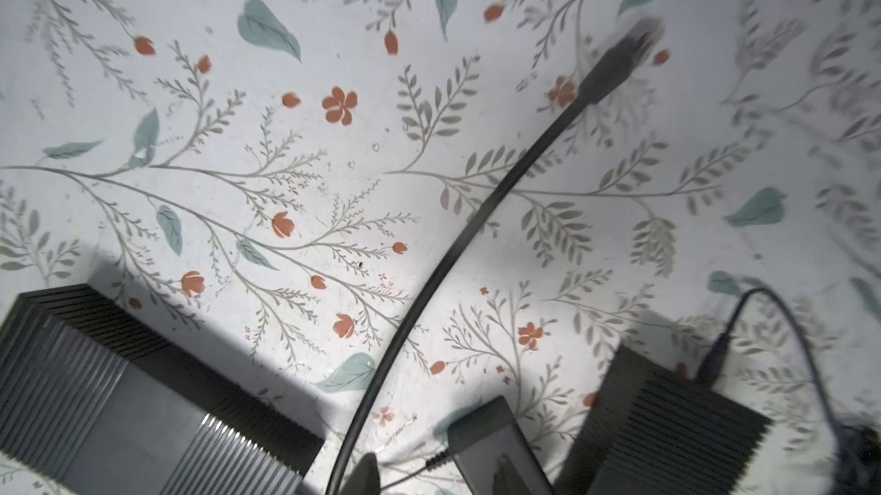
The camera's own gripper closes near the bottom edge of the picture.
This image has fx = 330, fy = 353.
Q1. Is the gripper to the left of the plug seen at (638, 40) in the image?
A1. yes

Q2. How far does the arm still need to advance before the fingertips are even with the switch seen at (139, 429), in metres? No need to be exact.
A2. Something like 0.04 metres.

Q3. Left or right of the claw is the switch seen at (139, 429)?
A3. Left, as far as I can tell.

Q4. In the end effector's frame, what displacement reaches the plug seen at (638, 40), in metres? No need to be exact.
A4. In the end effector's own frame, reaching the plug seen at (638, 40) takes a move of 0.10 metres to the right, 0.12 metres up and 0.13 metres forward.

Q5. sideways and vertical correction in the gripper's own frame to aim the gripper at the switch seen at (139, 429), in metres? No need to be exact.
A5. Go 0.13 metres to the left and 0.03 metres down.

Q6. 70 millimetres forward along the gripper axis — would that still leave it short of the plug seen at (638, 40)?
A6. yes

